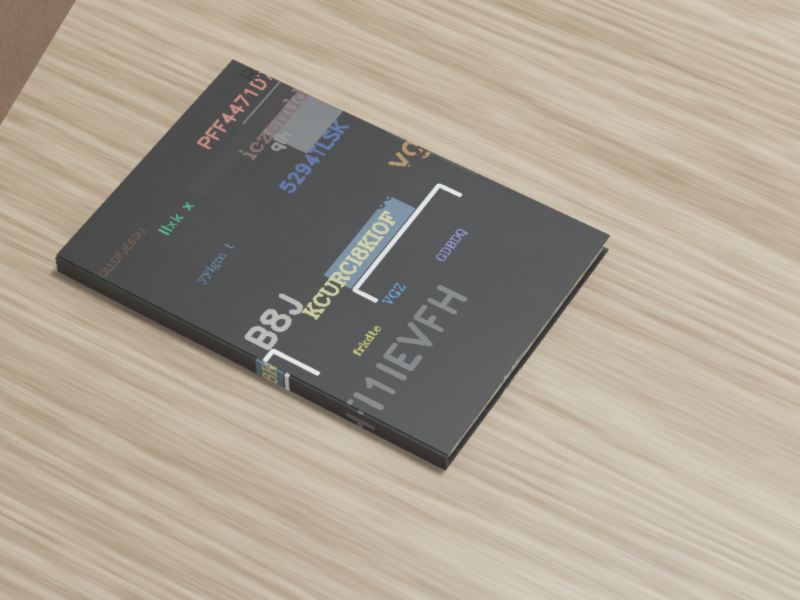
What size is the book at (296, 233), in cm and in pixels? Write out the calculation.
True span ≈ 18.5 cm
Edge pixels: (145, 156), (531, 354)
Span in the image = sqrt((531 - 145)^2 + (354 - 156)^2) = 434 px
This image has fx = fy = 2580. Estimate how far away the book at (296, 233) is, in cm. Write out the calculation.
Depth = focal length * true span / span in the image = 2580 * 18.5 / 434 = 110.0 cm
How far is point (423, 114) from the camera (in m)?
1.101
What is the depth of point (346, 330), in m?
1.018
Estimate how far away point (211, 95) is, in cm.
109.5
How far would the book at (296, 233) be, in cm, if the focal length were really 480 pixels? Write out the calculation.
Depth = focal length * true span / span in the image = 480 * 18.5 / 434 = 20.5 cm
